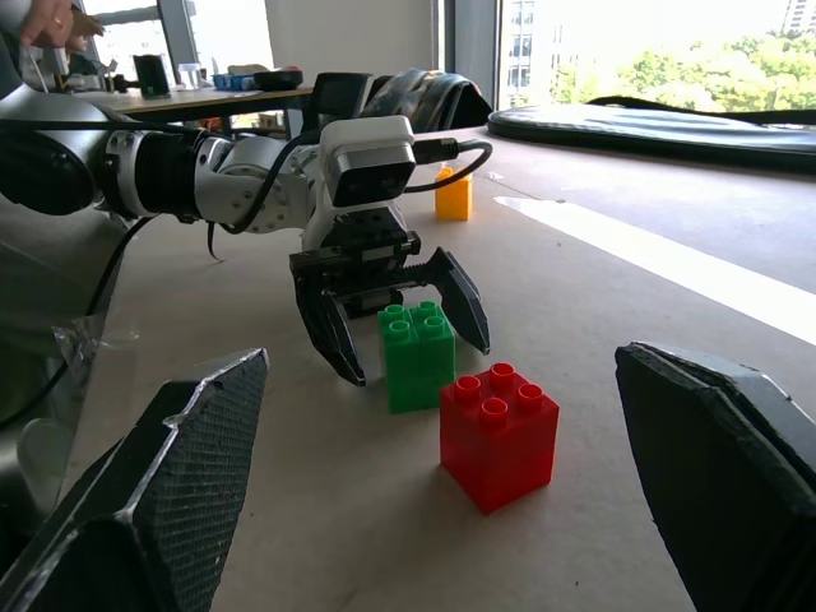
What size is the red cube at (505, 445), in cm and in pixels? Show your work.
True size ≈ 4.5 cm
Edges: (471, 377), (528, 491)
Apparent size = √((528 - 471)² + (491 - 377)²) = 127 px
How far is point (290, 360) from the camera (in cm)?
27.0
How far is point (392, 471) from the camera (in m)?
0.198
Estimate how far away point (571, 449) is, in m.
0.199
